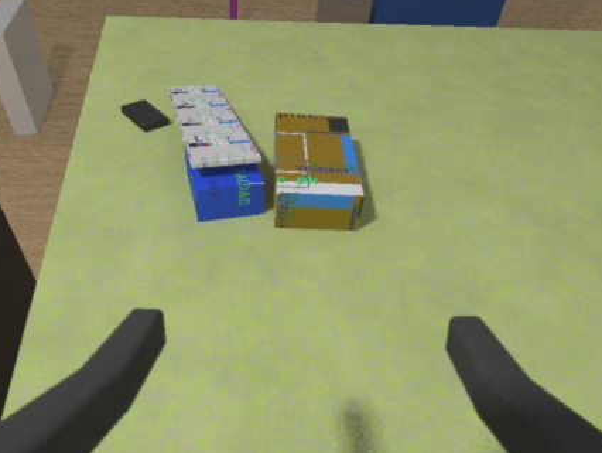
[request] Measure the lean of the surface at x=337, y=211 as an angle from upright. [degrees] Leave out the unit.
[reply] 0
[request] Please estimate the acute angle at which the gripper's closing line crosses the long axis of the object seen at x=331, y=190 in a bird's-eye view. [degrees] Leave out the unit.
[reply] 86
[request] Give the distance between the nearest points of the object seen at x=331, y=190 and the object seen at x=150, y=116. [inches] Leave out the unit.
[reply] 4.8
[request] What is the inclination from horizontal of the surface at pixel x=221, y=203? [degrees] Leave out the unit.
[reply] 90
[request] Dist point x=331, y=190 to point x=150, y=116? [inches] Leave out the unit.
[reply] 9.7
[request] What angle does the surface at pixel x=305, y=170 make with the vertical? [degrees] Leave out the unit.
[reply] 90
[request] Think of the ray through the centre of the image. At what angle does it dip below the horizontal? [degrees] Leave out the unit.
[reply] 42
